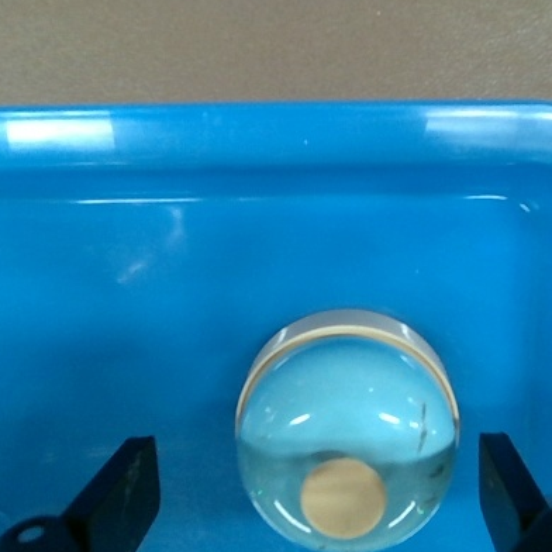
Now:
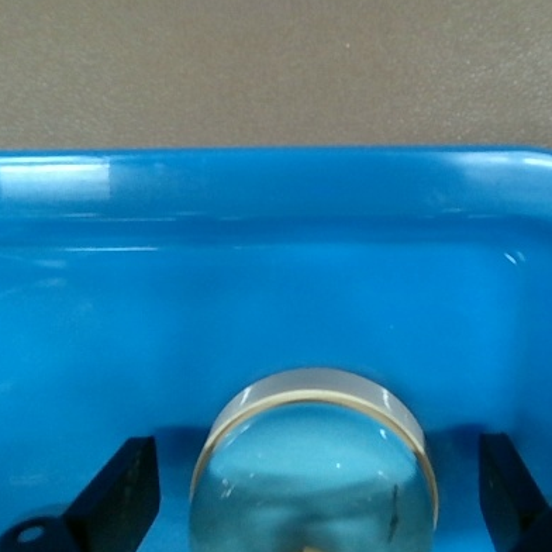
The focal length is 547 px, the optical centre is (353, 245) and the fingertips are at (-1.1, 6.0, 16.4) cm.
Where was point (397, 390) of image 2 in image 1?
[417, 327]
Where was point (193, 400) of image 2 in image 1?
[220, 352]
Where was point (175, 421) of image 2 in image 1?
[203, 376]
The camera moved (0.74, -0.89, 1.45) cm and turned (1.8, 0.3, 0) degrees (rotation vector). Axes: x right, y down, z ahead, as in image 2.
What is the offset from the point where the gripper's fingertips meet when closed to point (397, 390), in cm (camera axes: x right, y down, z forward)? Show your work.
In image 1: (417, 327)
Lens distortion: small
With the camera's turn undone = (417, 327) rotated by (-1.8, -0.3, 0) degrees = (414, 345)
Shift in y = 345 - 390 = -45 px
Pixels from centre = 345 - 245 = 100 px
Depth = (focal length * move down - pixels from centre * move ahead) / shift = (547 * (-0.89) - 100 * 1.45) / (-45) = (-486.83 - 145) / (-45) = -631.83 / (-45) = 14.0 cm
Right of the camera = (x - centre x) * depth / focal length = (397 - 353) * 14.0 / 547 = 1.1 cm
Down from the camera = (y - centre y) * depth / focal length = (390 - 245) * 14.0 / 547 = 3.7 cm
Offset = (right, down, depth) - fingertips = (1.1, 3.7, 14.0) - (-1.1, 6.0, 16.4) = (2.2, -2.3, -2.4) cm
Between the fingers? no
